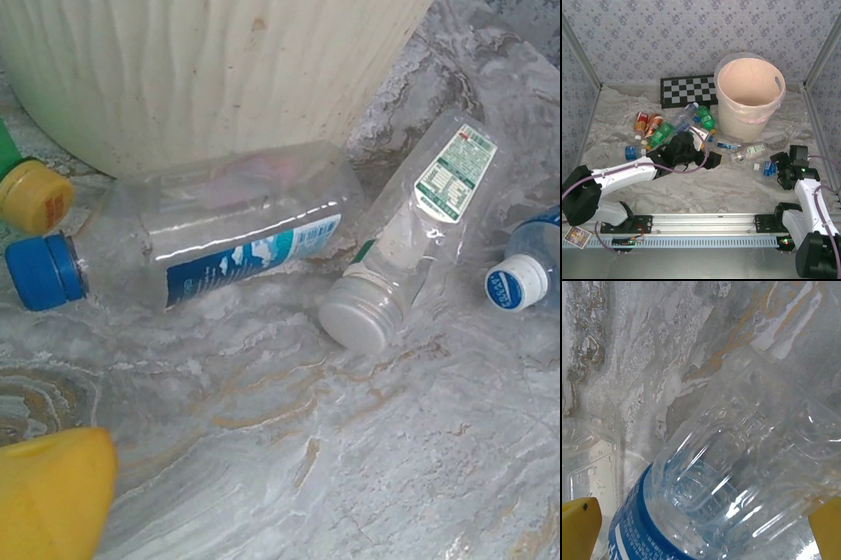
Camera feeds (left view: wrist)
Prompt: The gripper should point straight at the yellow cap at (32,196). How far must it move in each in-plane direction?
Response: left: 0.137 m; up: 0.012 m

Prompt: How far forward along the gripper's axis does the yellow cap at (32,196) sit relative to the gripper's fingertips?
Response: 0.129 m

